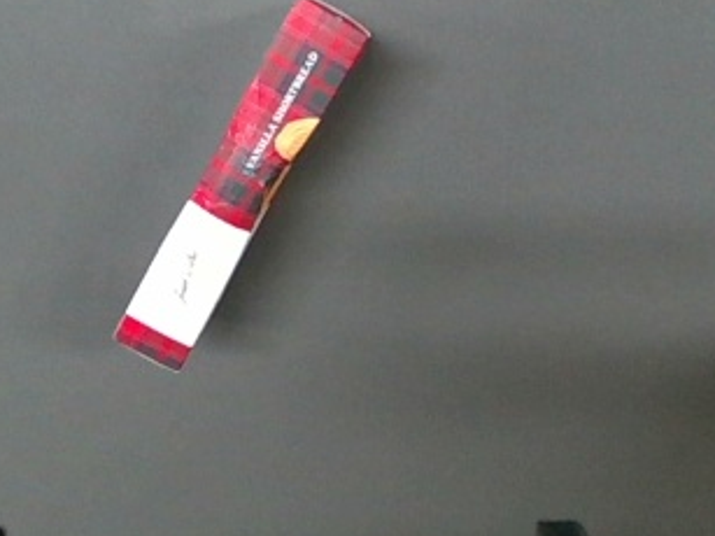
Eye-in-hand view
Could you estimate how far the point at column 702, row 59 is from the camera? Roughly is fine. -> 54 cm
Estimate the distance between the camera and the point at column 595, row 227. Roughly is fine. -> 57 cm
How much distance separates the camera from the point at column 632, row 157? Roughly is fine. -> 56 cm
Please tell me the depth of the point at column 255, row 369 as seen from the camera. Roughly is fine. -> 58 cm
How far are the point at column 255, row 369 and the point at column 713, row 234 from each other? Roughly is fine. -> 30 cm
